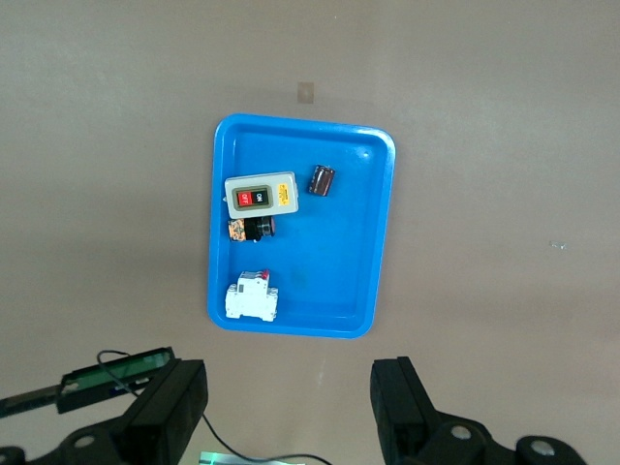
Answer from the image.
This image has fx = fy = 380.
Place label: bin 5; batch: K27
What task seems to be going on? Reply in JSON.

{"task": "picking or sorting small electrical parts in a tray", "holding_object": false}

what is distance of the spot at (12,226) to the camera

58.0 centimeters

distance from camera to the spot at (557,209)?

60.2 centimeters

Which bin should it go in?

Bin 5

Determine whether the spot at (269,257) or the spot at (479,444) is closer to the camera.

the spot at (479,444)

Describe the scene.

A blue rectangular tray sits on a plain greyish-beige surface, seen from above. It holds several small electrical-looking parts, including a grey box with red and black buttons, a white module and a dark cylinder. Black gripper parts and a cable show along the bottom edge.

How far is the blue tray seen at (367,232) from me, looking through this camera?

59.3 centimeters

